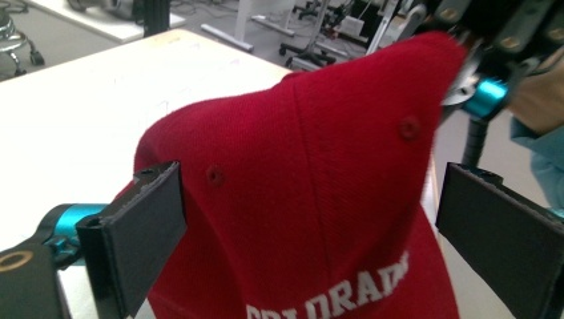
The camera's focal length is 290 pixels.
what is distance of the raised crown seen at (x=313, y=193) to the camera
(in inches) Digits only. 3.8
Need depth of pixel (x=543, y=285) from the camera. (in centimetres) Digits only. 6.0
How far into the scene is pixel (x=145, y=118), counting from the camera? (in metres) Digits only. 0.363
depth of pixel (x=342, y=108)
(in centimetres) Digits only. 9.6
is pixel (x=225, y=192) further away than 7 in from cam no
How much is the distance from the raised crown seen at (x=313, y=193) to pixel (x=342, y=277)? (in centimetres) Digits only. 3.5
